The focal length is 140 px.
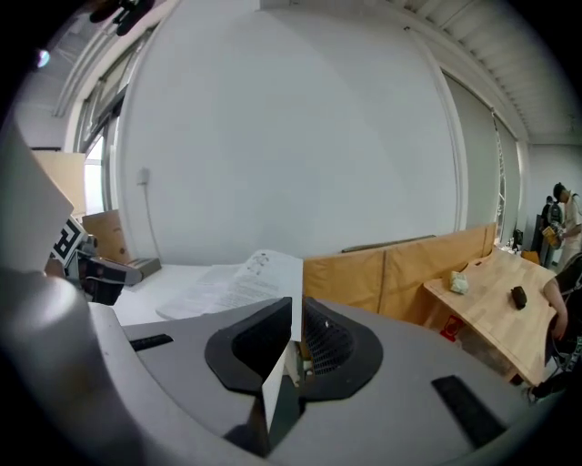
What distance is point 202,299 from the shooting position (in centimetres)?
27.6

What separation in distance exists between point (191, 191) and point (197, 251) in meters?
0.301

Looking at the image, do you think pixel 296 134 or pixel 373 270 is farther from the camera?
pixel 373 270

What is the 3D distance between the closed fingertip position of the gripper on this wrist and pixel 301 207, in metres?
0.484

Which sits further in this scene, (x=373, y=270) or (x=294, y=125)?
(x=373, y=270)

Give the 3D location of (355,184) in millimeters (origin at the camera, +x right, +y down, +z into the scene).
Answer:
(249, -204, 543)

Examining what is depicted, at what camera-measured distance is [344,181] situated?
0.541 metres

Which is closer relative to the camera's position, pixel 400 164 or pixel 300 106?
pixel 300 106

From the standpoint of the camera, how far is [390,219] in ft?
1.901

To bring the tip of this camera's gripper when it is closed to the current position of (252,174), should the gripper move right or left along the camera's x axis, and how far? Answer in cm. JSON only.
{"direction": "left", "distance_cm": 17.7}

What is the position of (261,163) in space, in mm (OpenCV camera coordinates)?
(-144, -282, 520)

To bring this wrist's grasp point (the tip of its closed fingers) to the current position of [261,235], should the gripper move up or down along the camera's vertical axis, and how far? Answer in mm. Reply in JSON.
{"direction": "up", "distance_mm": 39}

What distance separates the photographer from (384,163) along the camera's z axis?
1.708 ft

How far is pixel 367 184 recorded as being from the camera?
1.782 ft

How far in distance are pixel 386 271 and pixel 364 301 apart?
0.577ft

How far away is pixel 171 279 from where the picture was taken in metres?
0.372

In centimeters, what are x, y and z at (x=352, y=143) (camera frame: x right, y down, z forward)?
(23.7, -37.8, 50.2)

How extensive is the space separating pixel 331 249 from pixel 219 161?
0.632m

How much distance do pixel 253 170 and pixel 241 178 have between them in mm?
61

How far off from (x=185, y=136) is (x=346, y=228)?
34.88 inches

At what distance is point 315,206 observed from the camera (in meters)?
0.563

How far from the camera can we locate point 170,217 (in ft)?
1.885

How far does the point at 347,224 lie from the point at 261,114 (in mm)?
607

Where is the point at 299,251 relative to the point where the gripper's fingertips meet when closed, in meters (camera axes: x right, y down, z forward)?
(0.021, 0.034, 0.499)

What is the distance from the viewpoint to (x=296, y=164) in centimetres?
52.3
